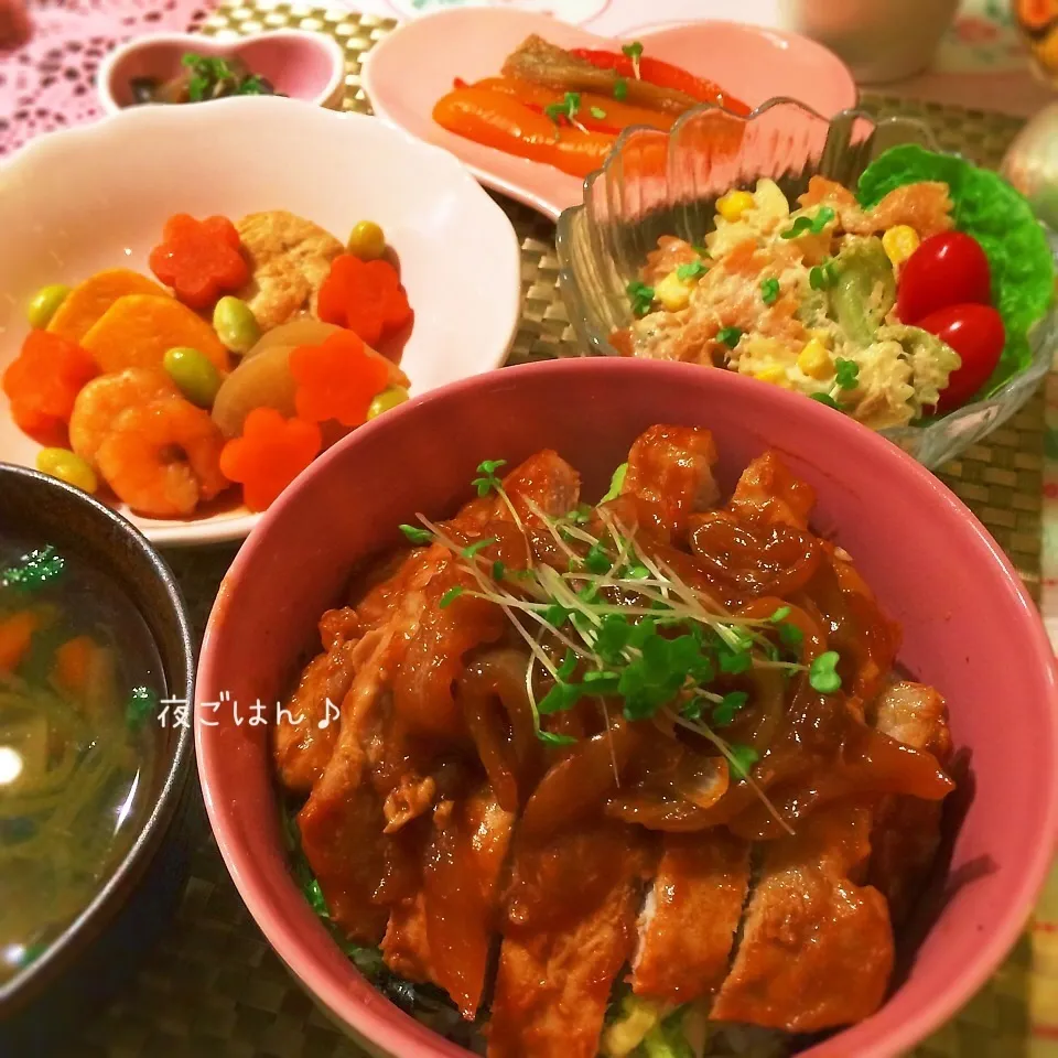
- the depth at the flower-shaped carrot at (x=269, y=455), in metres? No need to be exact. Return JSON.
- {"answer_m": 0.35}
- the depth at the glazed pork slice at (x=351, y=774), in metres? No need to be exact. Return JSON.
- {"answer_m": 0.26}
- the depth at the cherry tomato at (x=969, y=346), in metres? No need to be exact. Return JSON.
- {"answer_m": 0.36}
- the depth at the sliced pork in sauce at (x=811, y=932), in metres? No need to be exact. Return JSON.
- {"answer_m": 0.24}
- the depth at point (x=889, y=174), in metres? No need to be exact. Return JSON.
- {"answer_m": 0.41}
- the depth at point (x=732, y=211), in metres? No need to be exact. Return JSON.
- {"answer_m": 0.40}
